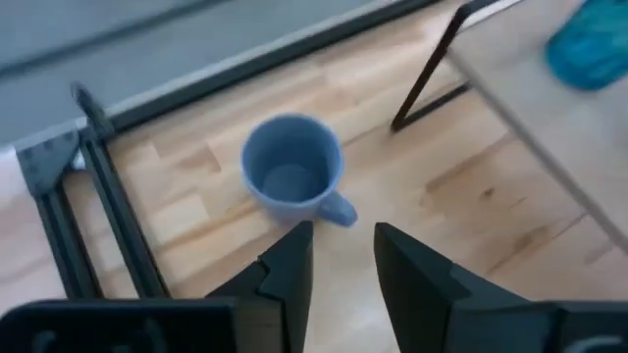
Is the mug near (292, 174) nearer the camera than the point at (244, 171), or is it the reverse?
the point at (244, 171)
Give me the direct distance from the mug near (292, 174) to the point at (267, 63).
0.155 m
How far does the point at (376, 99) lie from the point of view of this shot?
0.397 m
The point at (380, 216) vs the point at (575, 91), which is nearer the lens?
the point at (575, 91)
Hey, which is nearer the camera, the point at (393, 24) or the point at (219, 248)?
the point at (219, 248)
How far does the point at (267, 63) lie from the point of view of this shot?
0.404 m
How much is the distance from the point at (575, 91) to the point at (244, 171)?
0.268 m
